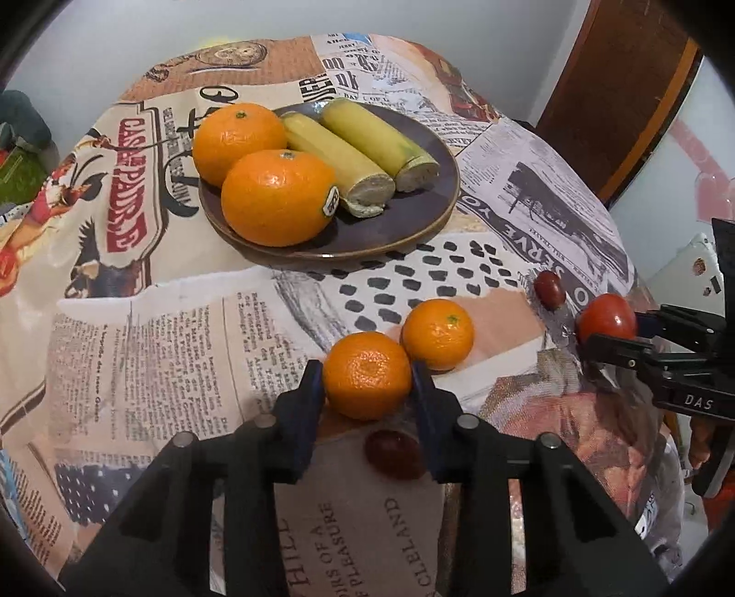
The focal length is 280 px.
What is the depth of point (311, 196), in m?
0.125
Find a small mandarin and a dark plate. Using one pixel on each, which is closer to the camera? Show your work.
Small mandarin: pixel (366, 374), depth ≈ 10.4 cm
Dark plate: pixel (414, 216), depth ≈ 17.1 cm
Comparison: 10.4 < 17.1
Answer: small mandarin
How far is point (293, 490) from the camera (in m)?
0.093
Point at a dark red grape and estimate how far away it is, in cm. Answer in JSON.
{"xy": [394, 455], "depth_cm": 9.8}
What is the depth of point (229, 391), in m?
0.114
